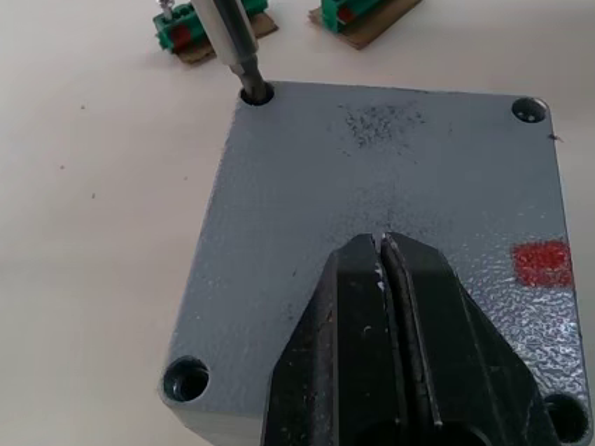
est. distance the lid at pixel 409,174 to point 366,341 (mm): 55
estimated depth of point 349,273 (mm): 82
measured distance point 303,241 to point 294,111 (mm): 33
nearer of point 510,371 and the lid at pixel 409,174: point 510,371
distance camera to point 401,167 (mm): 114
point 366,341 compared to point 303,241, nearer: point 366,341
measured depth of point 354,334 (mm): 68
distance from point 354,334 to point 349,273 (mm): 16
